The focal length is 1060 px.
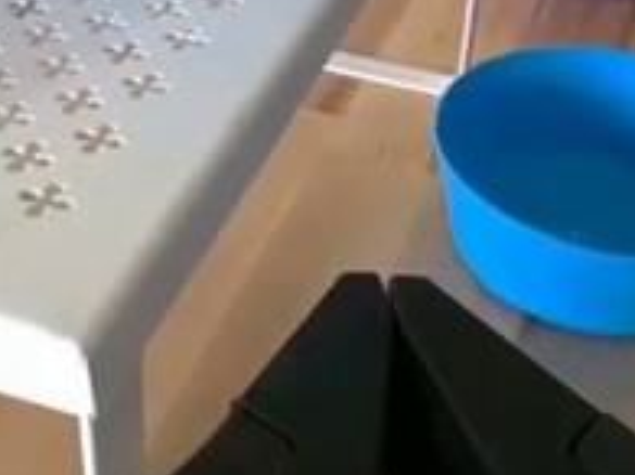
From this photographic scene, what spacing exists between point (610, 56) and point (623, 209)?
0.06 metres

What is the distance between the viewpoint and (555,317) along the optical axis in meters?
0.35

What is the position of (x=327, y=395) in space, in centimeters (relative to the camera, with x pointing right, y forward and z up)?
(0.1, 7.8, -1.1)

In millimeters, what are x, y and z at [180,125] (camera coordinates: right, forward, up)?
(-23, 175, 19)

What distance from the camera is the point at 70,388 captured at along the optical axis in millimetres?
143

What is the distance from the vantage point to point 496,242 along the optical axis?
0.34 m

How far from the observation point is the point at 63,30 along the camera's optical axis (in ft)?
0.64

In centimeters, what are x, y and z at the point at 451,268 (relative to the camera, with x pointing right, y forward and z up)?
(4.7, 37.5, -1.0)

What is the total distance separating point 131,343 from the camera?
0.15m

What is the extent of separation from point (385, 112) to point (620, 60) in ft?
0.33

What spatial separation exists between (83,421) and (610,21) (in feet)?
1.38

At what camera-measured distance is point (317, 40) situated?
0.20 meters

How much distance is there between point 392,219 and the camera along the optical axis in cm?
39.4

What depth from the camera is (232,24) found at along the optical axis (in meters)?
0.20

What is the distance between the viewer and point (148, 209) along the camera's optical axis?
0.522 feet

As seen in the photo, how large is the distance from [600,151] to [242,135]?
266 millimetres
